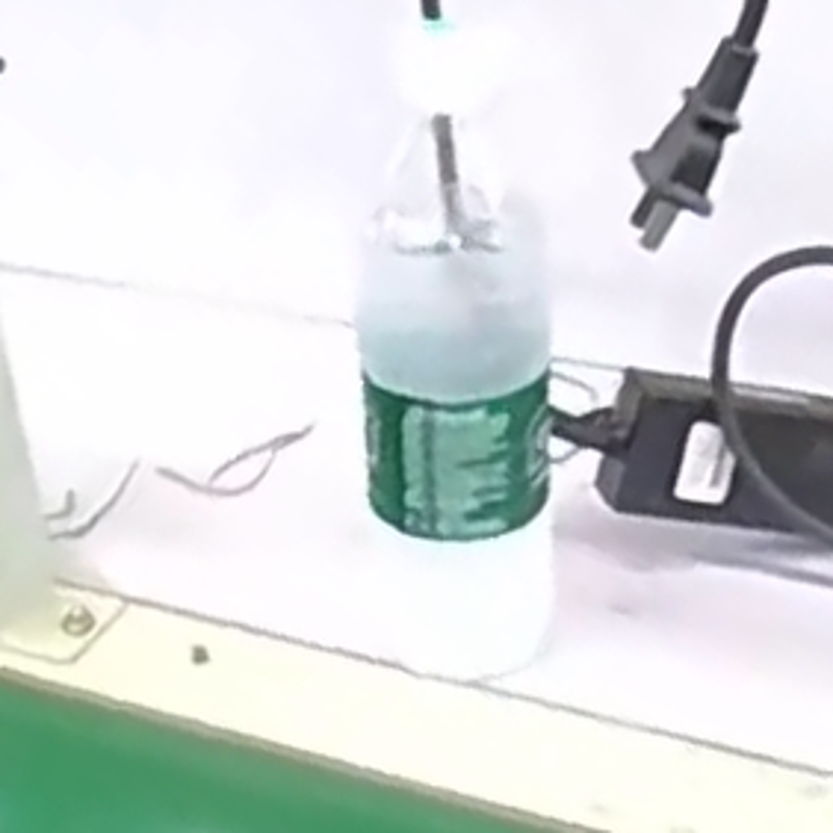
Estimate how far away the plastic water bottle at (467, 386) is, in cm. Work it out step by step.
Endpoints: (454, 22), (454, 674)
Real span ≈ 22.2 cm
Span in pixels = 674 - 22 = 652 px
Focal length ≈ 1790 px
Distance from the camera = focal length · real span / span in pixels = 1790 · 22.2 / 652 = 60.9 cm
